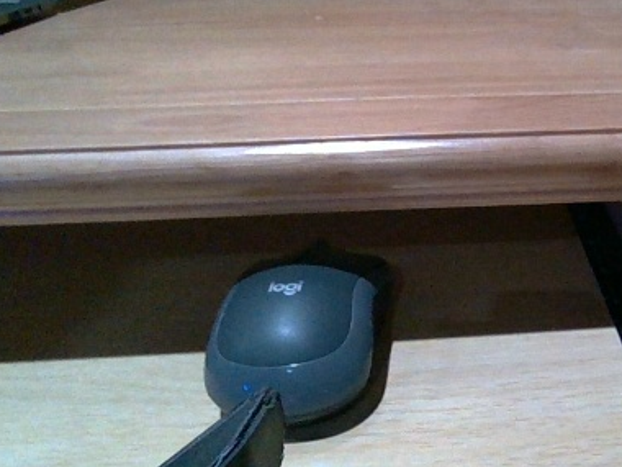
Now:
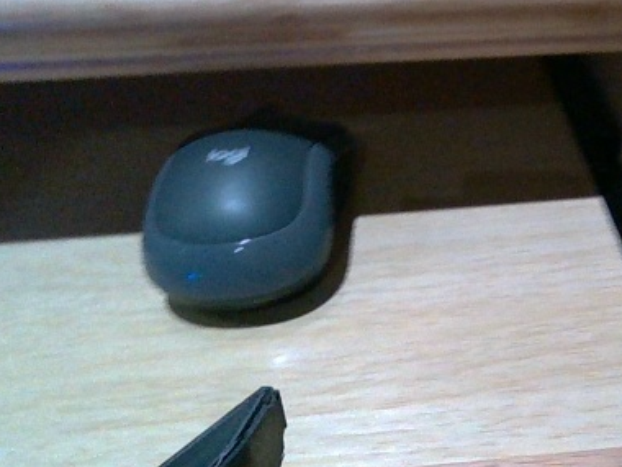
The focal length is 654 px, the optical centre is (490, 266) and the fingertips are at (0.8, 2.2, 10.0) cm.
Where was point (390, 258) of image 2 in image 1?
[423, 380]
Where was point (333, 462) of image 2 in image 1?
out of view
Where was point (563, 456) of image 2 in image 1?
out of view
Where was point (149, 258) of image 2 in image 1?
[209, 376]
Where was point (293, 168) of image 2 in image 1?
[340, 299]
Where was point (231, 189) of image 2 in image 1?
[286, 317]
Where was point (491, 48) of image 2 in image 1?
[517, 197]
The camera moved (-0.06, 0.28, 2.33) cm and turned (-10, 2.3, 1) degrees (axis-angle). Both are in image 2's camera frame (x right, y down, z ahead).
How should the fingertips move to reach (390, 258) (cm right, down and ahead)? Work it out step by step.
In image 1: (423, 380)
Lens distortion: small
Without the rotation = (423, 380) rotated by (10, -2.3, -1) degrees = (398, 266)
Disparity in x = 398 - 390 = 8 px, too small to triangulate
Estimated depth ~ 21.3 cm
Right of the camera = (x - centre x) * depth / focal length = (390 - 490) * 21.3 / 654 = -3.3 cm
Down from the camera = (y - centre y) * depth / focal length = (258 - 266) * 21.3 / 654 = -0.3 cm
From the fingertips = (right, down, depth) - fingertips = (-3.3, -0.3, 21.3) - (0.8, 2.2, 10.0) = (-4.1, -2.5, 11.3) cm
Between the fingers? no
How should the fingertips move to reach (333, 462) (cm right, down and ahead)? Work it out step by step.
In image 1: out of view, so can't triangulate
Estimated depth ~ 15.6 cm
Right of the camera = (x - centre x) * depth / focal length = (333 - 490) * 15.6 / 654 = -3.7 cm
Down from the camera = (y - centre y) * depth / focal length = (462 - 266) * 15.6 / 654 = 4.7 cm
From the fingertips = (right, down, depth) - fingertips = (-3.7, 4.7, 15.6) - (0.8, 2.2, 10.0) = (-4.5, 2.5, 5.6) cm
Between the fingers? no
